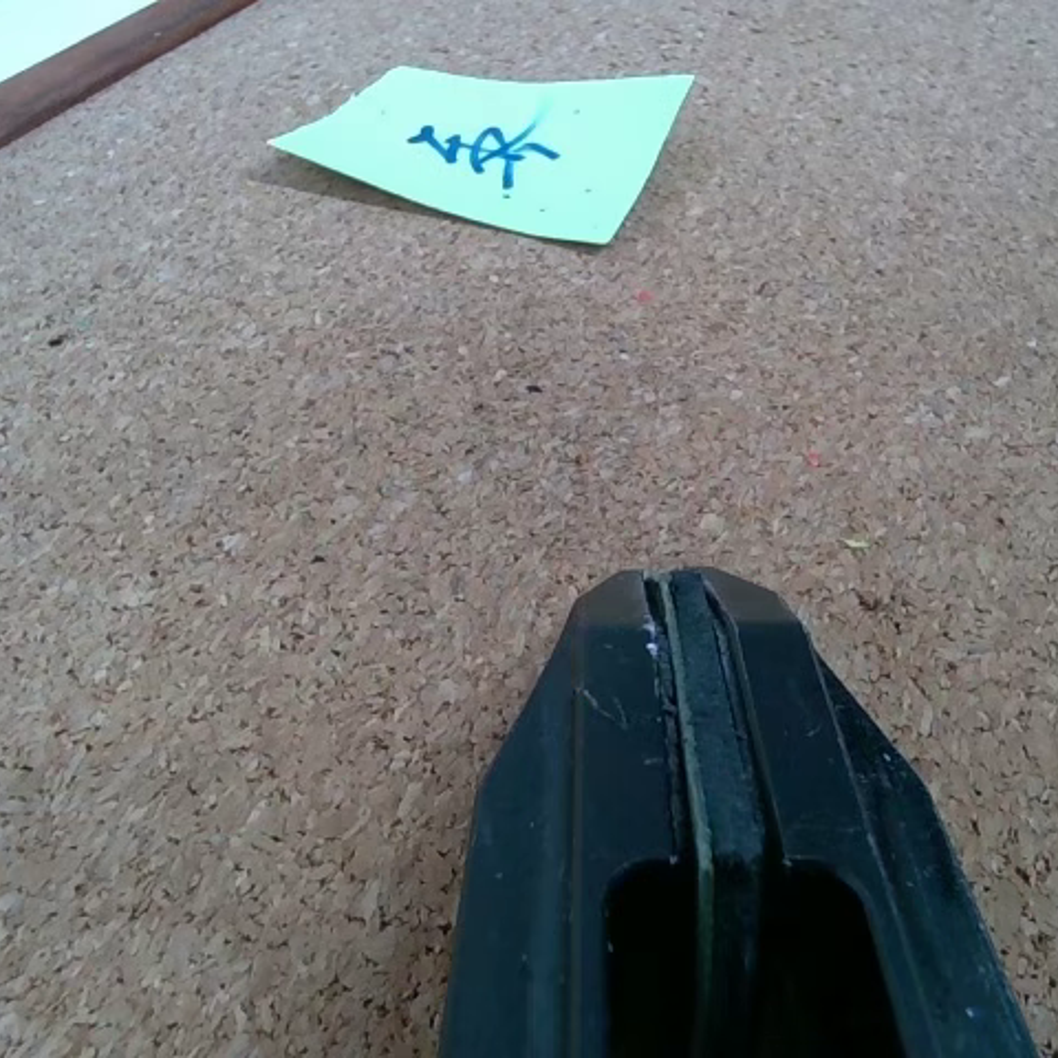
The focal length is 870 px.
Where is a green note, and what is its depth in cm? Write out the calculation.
Location: (547, 159)
Edge pixels: (278, 148), (655, 160)
Size in the image = √((655 − 278)² + (160 − 148)²) = 377 px
True size ≈ 7.7 cm
Distance = focal length × true size / size in the image = 870 × 7.7 / 377 = 17.8 cm
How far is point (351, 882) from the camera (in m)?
0.089
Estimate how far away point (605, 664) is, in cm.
7.8
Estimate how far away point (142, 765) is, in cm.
9.6
